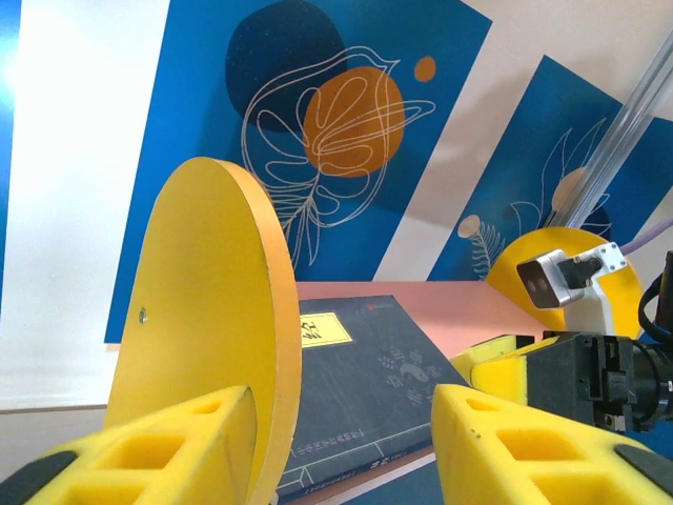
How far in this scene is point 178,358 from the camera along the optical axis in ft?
0.768

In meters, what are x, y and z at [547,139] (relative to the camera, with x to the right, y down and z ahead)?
(0.386, -0.207, 0.755)

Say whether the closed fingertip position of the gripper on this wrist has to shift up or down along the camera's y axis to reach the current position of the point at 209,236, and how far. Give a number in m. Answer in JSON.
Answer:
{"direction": "up", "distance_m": 0.043}

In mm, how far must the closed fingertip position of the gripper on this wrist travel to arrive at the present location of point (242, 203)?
114

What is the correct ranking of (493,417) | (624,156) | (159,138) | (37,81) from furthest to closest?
(624,156) → (159,138) → (37,81) → (493,417)

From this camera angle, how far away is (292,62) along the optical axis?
51.6 cm

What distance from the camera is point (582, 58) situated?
0.691 meters

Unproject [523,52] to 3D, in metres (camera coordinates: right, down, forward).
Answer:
(0.291, -0.312, 0.640)

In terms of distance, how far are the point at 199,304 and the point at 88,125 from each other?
36.8 centimetres

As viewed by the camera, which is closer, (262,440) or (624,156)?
(262,440)

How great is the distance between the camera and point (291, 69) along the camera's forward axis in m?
0.520

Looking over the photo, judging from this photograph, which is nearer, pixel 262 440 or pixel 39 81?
pixel 262 440

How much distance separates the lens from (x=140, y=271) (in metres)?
0.297

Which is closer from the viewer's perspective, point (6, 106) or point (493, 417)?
point (493, 417)

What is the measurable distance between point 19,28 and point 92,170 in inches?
5.94

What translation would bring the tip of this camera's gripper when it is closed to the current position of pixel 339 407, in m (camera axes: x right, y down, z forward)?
(0.000, 0.057, 0.151)

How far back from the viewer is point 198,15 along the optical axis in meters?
0.452

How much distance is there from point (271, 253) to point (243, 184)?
40mm

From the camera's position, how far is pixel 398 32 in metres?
0.549

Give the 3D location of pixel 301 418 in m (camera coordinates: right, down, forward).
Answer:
(-0.020, 0.091, 0.227)

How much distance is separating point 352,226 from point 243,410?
60.5cm

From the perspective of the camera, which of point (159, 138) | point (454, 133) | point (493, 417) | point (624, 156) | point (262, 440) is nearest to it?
point (493, 417)

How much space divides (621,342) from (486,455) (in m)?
0.264

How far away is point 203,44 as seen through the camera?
1.538 feet

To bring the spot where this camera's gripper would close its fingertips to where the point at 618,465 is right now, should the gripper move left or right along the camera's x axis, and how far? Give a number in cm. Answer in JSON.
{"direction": "right", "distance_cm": 3.8}

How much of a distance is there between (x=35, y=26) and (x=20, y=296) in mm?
325

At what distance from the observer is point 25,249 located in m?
0.504
